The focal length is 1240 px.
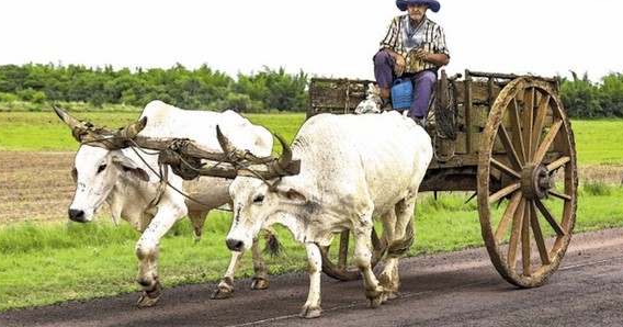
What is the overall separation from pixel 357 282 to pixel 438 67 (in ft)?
7.78

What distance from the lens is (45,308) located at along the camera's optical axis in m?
11.0

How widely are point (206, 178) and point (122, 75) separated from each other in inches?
2030

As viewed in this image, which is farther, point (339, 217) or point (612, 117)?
point (612, 117)

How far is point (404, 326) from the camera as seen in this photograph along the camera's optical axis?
31.2 ft

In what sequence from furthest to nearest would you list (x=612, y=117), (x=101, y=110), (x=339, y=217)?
1. (x=612, y=117)
2. (x=101, y=110)
3. (x=339, y=217)

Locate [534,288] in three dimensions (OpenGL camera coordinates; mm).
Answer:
(2100, -1171, -11658)

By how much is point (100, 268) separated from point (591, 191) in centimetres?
1250

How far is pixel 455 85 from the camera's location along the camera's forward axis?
11.8m

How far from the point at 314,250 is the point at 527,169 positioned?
9.44ft

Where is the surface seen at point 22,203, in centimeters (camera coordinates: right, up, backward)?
(-528, -73, -2268)

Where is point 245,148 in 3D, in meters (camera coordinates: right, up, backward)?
(-0.64, 0.14, -11.93)

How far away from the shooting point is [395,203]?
1120cm

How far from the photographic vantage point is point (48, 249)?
15.3 m

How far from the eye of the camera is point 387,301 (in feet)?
35.7

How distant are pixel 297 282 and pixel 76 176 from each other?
9.26 ft

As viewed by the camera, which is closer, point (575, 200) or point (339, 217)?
point (339, 217)

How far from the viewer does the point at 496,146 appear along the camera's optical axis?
12303 mm

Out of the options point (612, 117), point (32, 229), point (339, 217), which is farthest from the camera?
point (612, 117)

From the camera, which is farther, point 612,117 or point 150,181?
point 612,117

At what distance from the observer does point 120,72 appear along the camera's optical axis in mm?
63250

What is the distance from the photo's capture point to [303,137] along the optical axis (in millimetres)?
10493

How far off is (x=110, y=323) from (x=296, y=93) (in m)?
45.0
